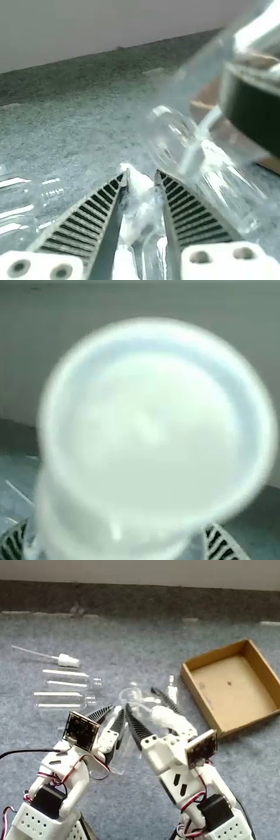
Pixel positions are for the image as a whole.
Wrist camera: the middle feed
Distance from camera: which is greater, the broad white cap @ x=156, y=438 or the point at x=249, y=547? The point at x=249, y=547, by depth.
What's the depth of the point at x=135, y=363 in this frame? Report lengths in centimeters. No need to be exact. About 7 cm from the camera.
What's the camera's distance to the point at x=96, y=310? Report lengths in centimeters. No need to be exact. 55 cm.
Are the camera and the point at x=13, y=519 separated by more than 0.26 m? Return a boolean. true
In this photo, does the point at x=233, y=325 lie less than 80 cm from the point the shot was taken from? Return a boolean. true
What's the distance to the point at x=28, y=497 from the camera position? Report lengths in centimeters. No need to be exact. The depth is 40 cm.
